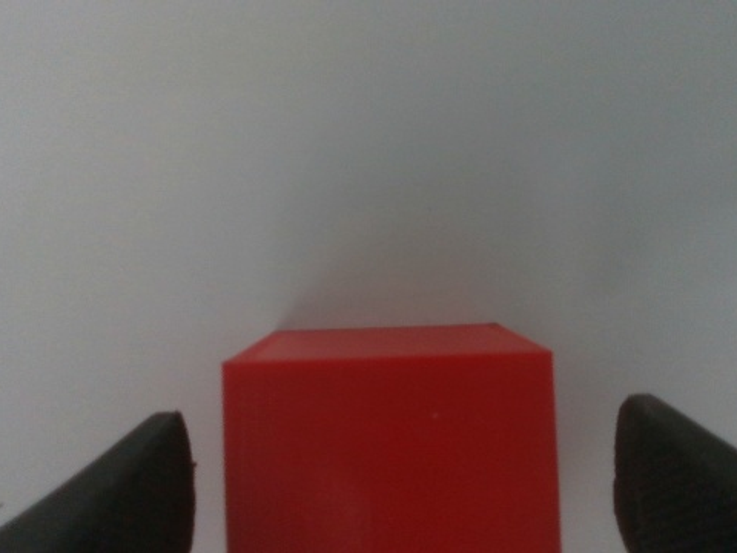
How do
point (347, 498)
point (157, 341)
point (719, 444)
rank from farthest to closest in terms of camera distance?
1. point (157, 341)
2. point (347, 498)
3. point (719, 444)

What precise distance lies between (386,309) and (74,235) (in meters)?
0.084

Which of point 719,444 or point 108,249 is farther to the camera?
point 108,249

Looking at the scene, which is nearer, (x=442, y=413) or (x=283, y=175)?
(x=442, y=413)

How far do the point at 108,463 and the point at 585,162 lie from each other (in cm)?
14.4

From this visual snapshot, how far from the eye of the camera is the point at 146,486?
0.098 m

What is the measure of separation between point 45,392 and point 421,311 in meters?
0.099

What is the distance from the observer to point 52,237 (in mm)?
184

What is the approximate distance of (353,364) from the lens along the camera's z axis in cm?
12.6

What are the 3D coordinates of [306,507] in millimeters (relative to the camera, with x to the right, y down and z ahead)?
(-11, 41, 124)

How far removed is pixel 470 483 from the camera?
0.413 ft

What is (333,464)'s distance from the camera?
4.91 inches

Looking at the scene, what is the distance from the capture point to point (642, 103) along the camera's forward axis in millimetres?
190

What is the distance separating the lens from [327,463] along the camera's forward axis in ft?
0.410

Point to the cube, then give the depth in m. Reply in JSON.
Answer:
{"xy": [389, 438], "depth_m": 0.125}

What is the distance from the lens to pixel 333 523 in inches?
4.88

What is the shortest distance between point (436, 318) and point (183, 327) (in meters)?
0.067

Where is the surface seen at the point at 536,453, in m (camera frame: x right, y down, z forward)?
(0.033, 0.035, 0.136)
